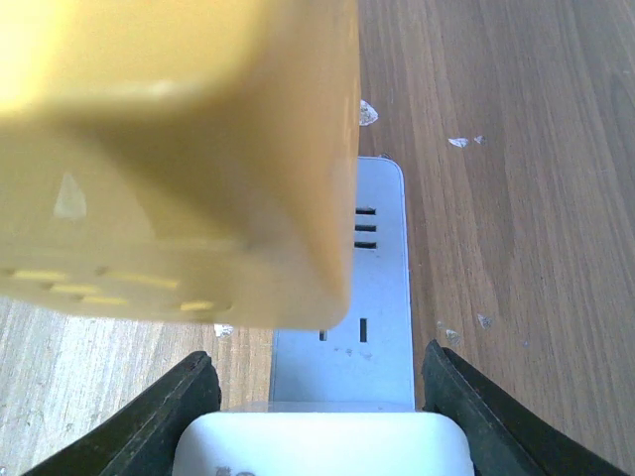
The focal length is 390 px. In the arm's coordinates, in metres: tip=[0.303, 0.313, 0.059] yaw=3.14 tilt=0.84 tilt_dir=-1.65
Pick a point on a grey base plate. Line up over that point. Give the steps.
Grey base plate: pixel (358, 361)
Spot straight below the gripper: (315, 376)
Gap right in the picture: about 0.013 m
Gap up in the picture: about 0.005 m
Picture right, in the arm's axes = (cos(yaw), sin(yaw)) = (cos(3.14), sin(3.14)) = (-1.000, 0.002)
Picture up, in the arm's axes = (-sin(yaw), cos(yaw)) = (-0.002, -1.000)
Move = gap right * picture right + gap up * picture up = 0.013 * (-1.000, 0.002) + 0.005 * (-0.002, -1.000) = (-0.013, -0.005) m
Target = tip + move = (0.303, 0.313) + (-0.013, -0.005) = (0.290, 0.308) m
Length of the move = sqrt((-0.013)^2 + (-0.005)^2) = 0.014 m
Already lined up (within 0.02 m)? 0.014 < 0.02, so yes
